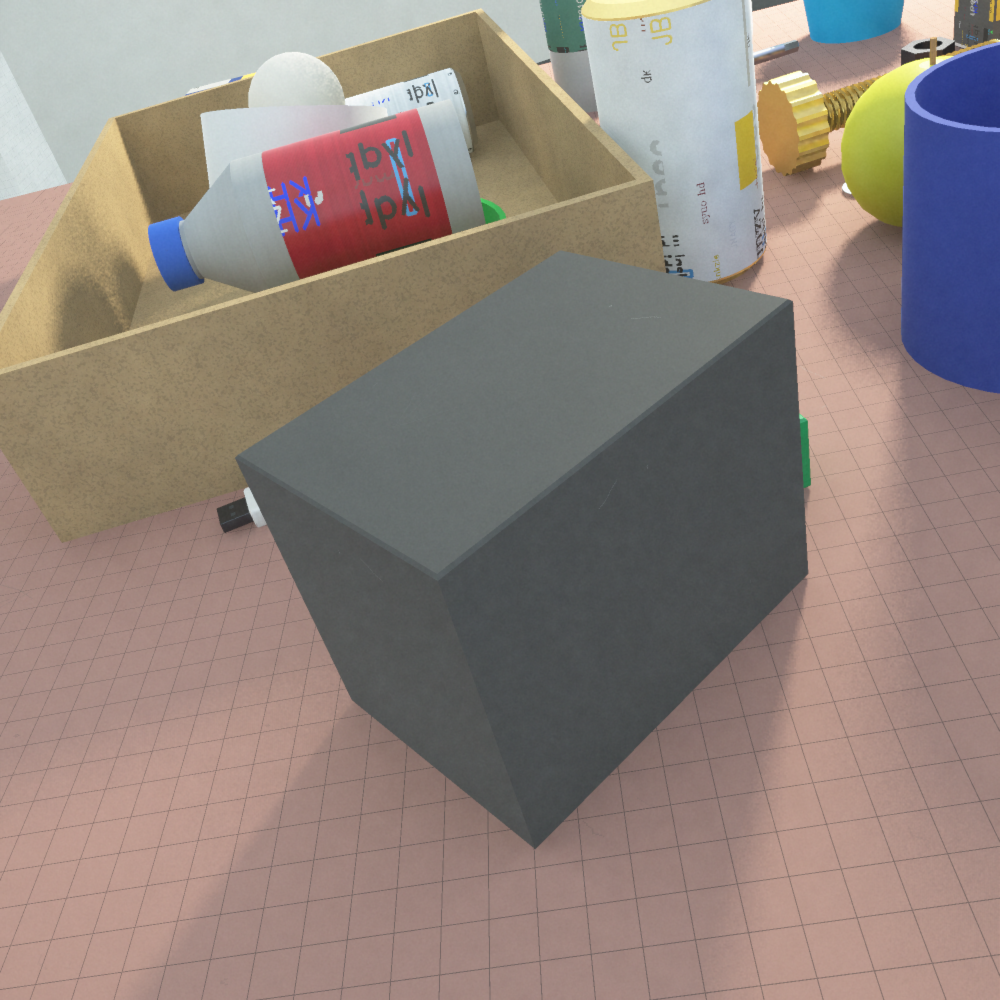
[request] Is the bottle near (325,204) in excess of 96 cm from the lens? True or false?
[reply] false
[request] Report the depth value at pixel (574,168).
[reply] The camera is 47.4 cm from pixel (574,168).
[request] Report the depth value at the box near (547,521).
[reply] That's 20.1 cm.
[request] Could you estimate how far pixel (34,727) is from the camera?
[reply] Maybe 31.5 cm.
